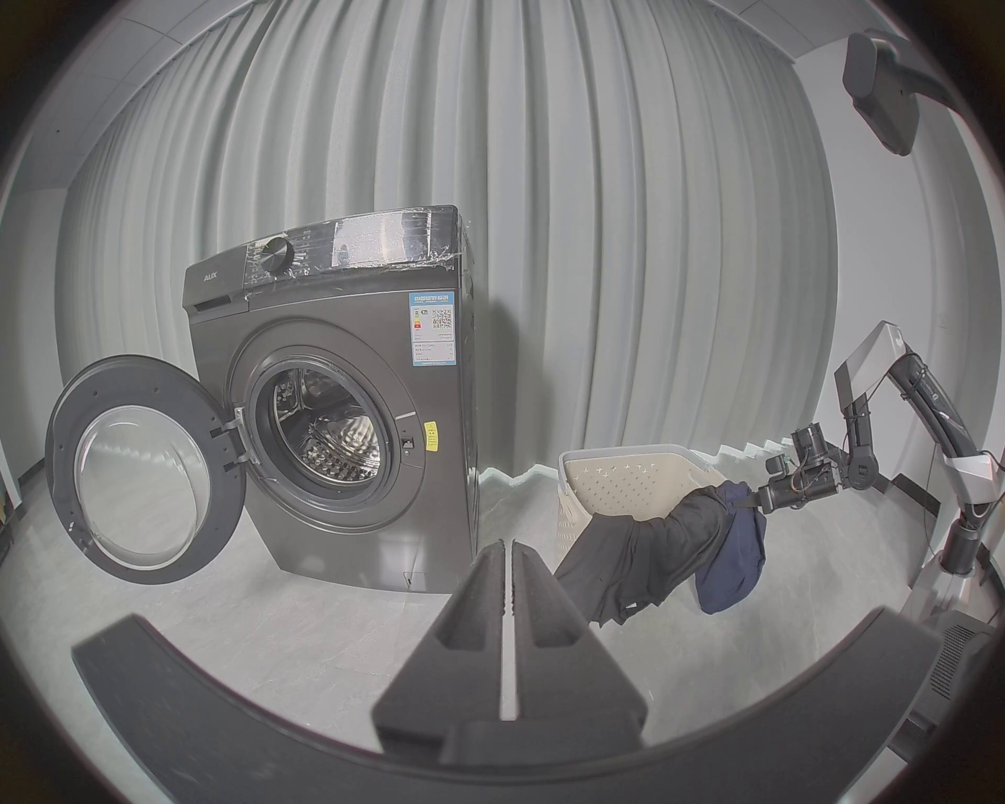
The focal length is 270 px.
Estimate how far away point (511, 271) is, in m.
0.871
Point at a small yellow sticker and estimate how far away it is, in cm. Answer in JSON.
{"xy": [432, 435], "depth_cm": 45.0}
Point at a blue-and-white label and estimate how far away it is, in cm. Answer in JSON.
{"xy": [432, 327], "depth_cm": 39.2}
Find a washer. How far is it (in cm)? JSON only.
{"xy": [344, 418], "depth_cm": 76.2}
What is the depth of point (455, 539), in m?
0.536
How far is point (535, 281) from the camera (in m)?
0.895
